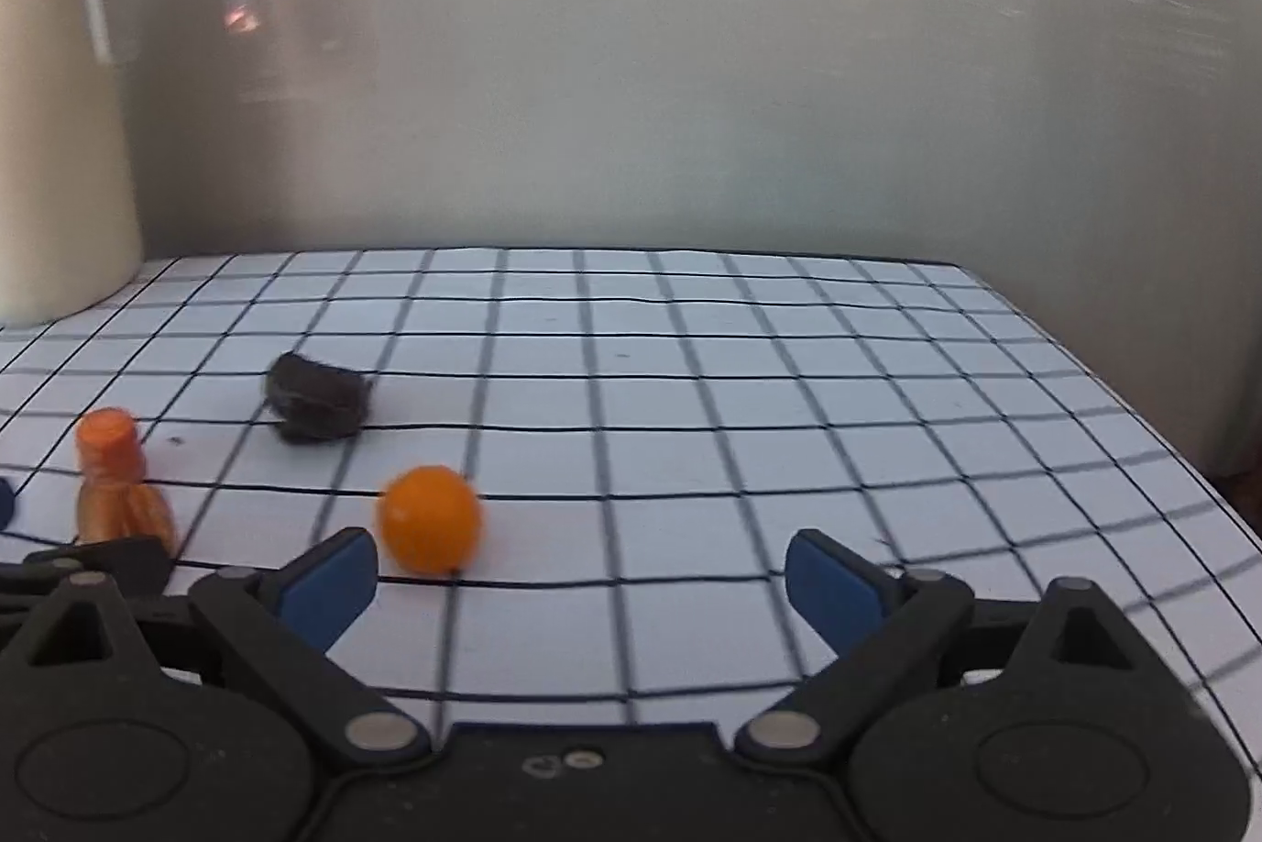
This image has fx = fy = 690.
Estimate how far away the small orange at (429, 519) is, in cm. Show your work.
True span: about 3.3 cm
Opposite edges: (429, 465), (429, 579)
Apparent span = 579 - 465 = 114 px
Depth = focal length * true span / apparent span = 690 * 3.3 / 114 = 20.0 cm
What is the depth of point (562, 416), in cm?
27.0
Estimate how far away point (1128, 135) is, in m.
0.440
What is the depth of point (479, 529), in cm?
19.3
